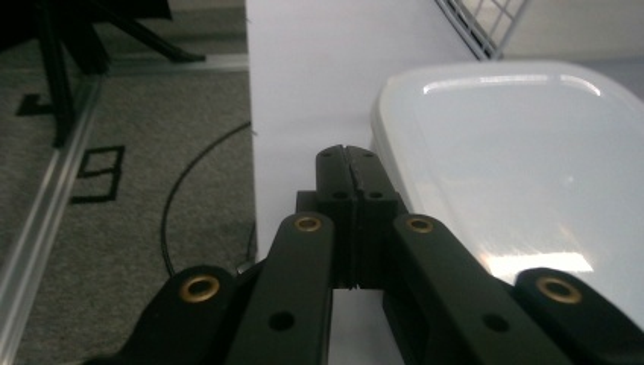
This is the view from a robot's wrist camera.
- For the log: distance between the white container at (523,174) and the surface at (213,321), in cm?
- 18.9 centimetres
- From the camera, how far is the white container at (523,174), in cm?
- 18.6 centimetres
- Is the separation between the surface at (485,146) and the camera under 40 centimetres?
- Yes
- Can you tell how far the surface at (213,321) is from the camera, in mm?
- 54 millimetres
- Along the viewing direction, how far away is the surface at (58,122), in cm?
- 86.6 centimetres
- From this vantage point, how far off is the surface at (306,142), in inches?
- 7.4 inches
